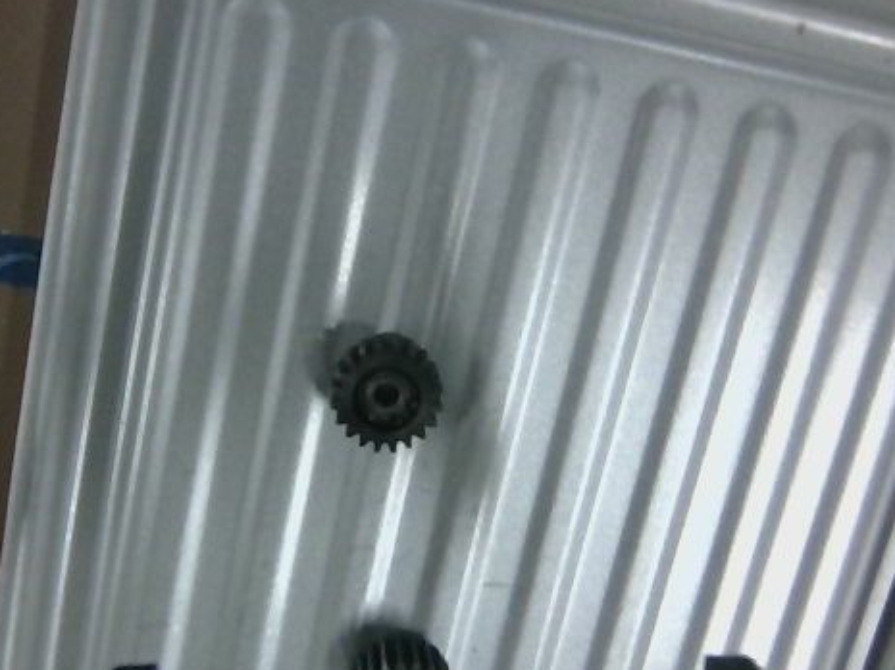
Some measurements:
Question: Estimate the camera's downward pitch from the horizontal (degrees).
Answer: 77 degrees

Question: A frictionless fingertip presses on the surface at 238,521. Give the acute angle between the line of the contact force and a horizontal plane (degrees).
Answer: 89 degrees

